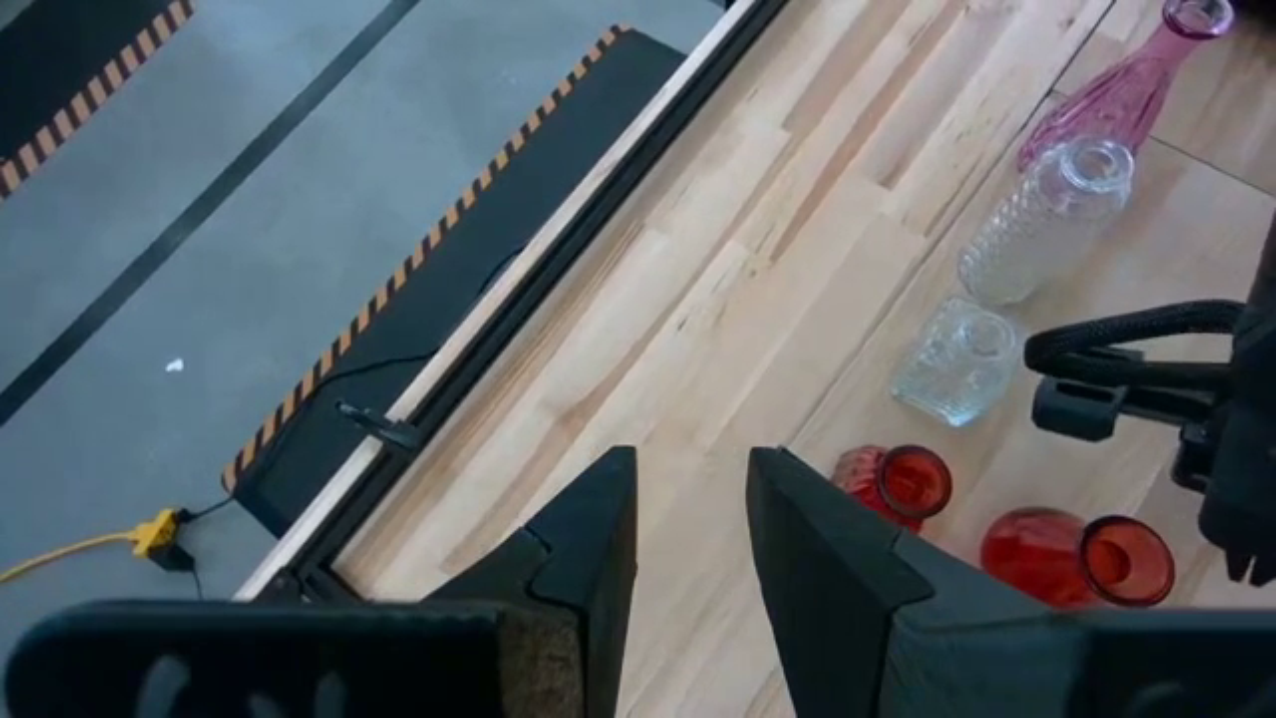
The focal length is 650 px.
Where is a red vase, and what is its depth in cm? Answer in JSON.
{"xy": [1073, 561], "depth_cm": 31.8}
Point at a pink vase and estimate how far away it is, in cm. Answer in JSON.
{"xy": [1113, 106], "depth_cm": 41.6}
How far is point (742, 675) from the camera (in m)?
0.442
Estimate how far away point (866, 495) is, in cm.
36.3
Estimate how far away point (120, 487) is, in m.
1.465
